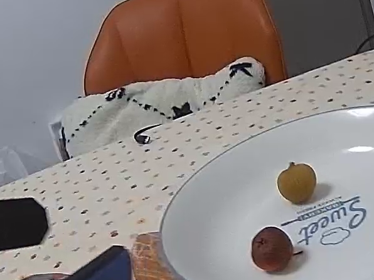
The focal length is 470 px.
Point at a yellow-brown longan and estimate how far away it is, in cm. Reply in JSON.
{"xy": [298, 181], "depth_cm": 31.5}
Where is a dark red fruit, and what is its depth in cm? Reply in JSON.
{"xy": [272, 249], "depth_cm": 25.8}
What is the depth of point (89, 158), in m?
0.573
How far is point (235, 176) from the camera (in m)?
0.347
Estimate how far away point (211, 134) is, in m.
0.511
